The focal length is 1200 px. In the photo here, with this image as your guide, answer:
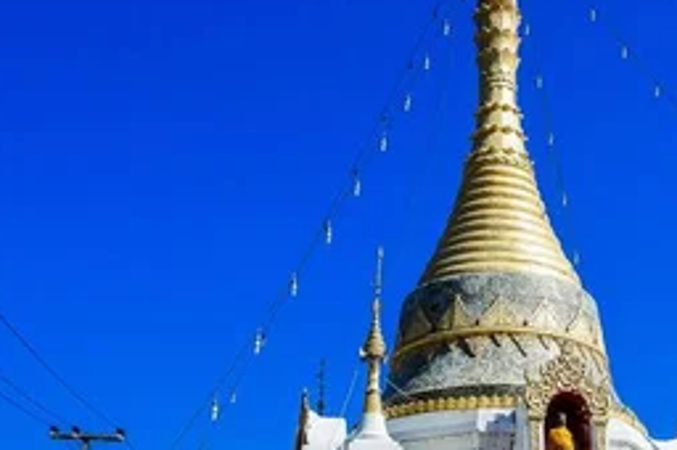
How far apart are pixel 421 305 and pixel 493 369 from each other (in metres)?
2.39

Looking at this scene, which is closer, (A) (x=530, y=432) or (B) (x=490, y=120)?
(A) (x=530, y=432)

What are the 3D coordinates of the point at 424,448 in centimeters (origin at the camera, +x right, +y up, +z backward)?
(161, -416, -2214)

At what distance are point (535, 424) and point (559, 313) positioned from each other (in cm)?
358

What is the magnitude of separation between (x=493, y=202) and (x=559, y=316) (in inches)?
126

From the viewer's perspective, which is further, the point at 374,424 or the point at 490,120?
the point at 490,120

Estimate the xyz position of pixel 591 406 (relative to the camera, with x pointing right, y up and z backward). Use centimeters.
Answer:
(446, -321, -2078)

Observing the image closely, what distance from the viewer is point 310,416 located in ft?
86.2

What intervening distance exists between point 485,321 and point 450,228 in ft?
10.00

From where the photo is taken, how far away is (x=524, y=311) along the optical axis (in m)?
23.2

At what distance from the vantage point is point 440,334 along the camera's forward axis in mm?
23504

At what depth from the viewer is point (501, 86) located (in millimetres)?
27622

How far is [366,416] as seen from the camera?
21287 millimetres

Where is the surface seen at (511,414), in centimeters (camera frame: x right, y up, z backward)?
(316, -345, -2160)

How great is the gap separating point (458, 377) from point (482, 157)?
19.1 feet

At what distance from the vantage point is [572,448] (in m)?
20.9

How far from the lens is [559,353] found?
21.8 metres

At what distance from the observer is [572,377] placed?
20882mm

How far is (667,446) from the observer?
83.0ft

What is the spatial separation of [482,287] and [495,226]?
5.82 feet
